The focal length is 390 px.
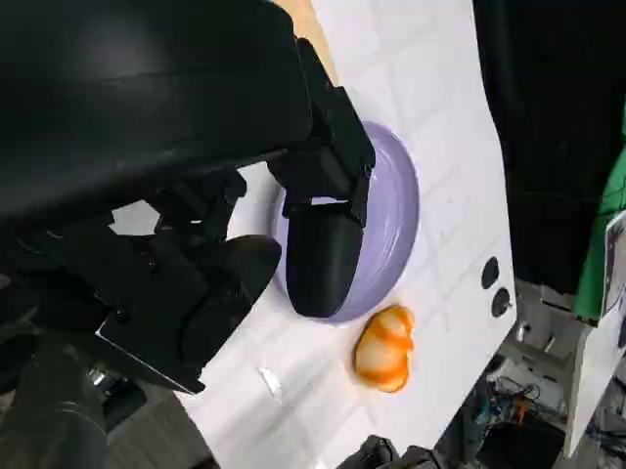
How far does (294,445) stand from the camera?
0.414m

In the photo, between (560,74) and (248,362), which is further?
(560,74)

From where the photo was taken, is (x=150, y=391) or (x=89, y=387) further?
(x=150, y=391)

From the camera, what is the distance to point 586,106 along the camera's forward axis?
700 millimetres

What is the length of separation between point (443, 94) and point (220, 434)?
0.445 metres

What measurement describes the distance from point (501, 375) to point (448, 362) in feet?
7.212

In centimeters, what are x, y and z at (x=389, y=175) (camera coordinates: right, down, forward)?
(7.7, -6.5, 41.4)

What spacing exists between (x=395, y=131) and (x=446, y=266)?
229 millimetres

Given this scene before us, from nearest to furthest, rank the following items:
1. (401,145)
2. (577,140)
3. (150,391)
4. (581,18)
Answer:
(401,145) < (581,18) < (577,140) < (150,391)

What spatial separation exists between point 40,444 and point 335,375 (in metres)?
0.306

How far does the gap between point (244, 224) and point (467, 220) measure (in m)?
0.377

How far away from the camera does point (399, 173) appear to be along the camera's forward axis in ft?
1.363

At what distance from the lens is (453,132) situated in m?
0.498

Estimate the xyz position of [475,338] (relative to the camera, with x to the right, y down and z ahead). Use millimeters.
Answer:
(276, 181, 673)

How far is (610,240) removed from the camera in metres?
0.805

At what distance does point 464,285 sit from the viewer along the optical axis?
1.983 ft

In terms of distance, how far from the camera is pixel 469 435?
4.612 ft

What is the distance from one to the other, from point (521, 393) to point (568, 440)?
123.1cm

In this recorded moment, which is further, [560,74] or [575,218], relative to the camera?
[575,218]

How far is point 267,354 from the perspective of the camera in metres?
0.362

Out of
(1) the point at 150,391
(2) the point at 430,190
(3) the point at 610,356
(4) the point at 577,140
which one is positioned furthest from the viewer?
(3) the point at 610,356

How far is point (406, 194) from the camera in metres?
0.426

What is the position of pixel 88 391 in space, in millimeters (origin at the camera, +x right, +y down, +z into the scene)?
(-293, 200, 487)
